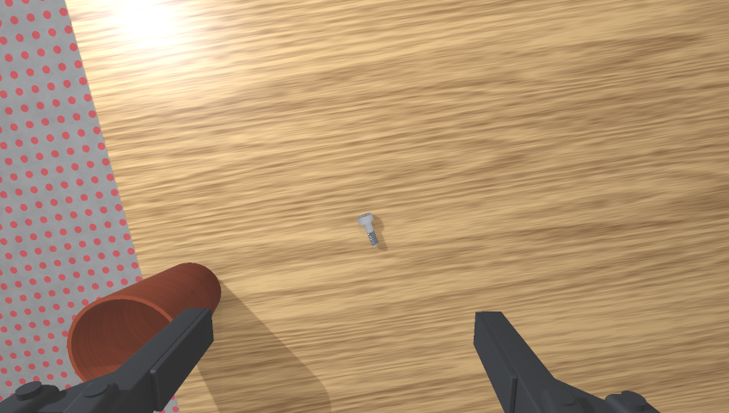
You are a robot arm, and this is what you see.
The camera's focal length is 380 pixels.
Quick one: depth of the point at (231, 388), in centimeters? 41.7 centimeters from the camera.
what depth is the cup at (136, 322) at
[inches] The cup at (136, 322) sits about 13.8 inches away.
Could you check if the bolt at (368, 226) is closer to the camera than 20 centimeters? Nope
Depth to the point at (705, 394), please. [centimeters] The depth is 42.9 centimeters.
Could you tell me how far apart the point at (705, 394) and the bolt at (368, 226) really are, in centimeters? It's about 42.9 centimeters.
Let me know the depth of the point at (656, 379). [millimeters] Roughly 424 millimeters from the viewpoint.
